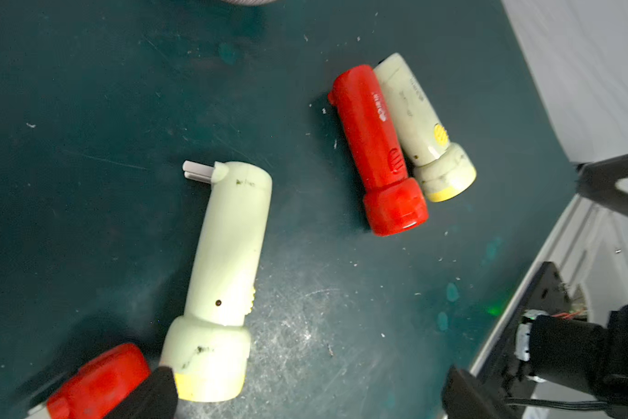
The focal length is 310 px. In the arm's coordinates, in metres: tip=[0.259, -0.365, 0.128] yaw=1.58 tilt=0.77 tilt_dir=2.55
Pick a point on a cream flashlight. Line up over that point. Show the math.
Cream flashlight: pixel (227, 256)
Going straight down, the gripper lands at: (239, 332)
Gap right in the image ≈ -0.006 m
Gap up in the image ≈ 0.038 m
Image right, in the arm's axes = (cos(yaw), sin(yaw)) = (cos(1.58), sin(1.58)) = (-0.009, 1.000)
Image up, in the arm's axes = (-sin(yaw), cos(yaw)) = (-1.000, -0.009)
Move = gap right × image right + gap up × image up = -0.006 × (-0.009, 1.000) + 0.038 × (-1.000, -0.009) = (-0.038, -0.006) m
Target = tip + move = (0.259, -0.365) + (-0.038, -0.006) = (0.221, -0.371) m
Distance to move = √((-0.038)² + (-0.006)²) = 0.038 m
Lined up to begin with (within 0.02 m)? 0.038 ≥ 0.02, so no
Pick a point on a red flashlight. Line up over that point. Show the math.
Red flashlight: pixel (95, 394)
Going straight down, the gripper lands at: (239, 332)
Gap right in the image ≈ -0.063 m
Gap up in the image ≈ -0.019 m
Image right, in the arm's axes = (cos(yaw), sin(yaw)) = (cos(1.58), sin(1.58)) = (-0.009, 1.000)
Image up, in the arm's axes = (-sin(yaw), cos(yaw)) = (-1.000, -0.009)
Move = gap right × image right + gap up × image up = -0.063 × (-0.009, 1.000) + (-0.019) × (-1.000, -0.009) = (0.020, -0.063) m
Target = tip + move = (0.259, -0.365) + (0.020, -0.063) = (0.279, -0.428) m
Distance to move = √(0.020² + (-0.063)²) = 0.066 m
Lined up to begin with (within 0.02 m)? 0.066 ≥ 0.02, so no
